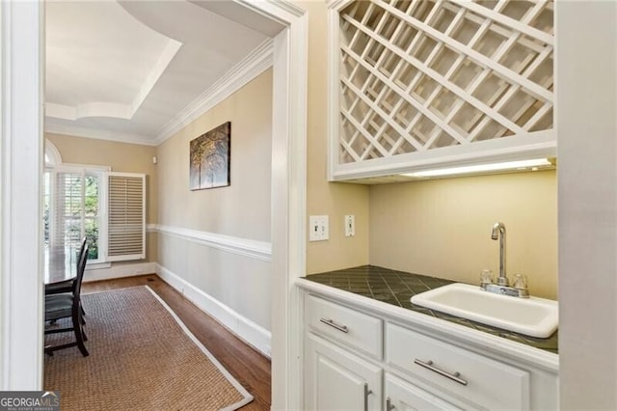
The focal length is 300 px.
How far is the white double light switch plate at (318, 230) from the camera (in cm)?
156.0
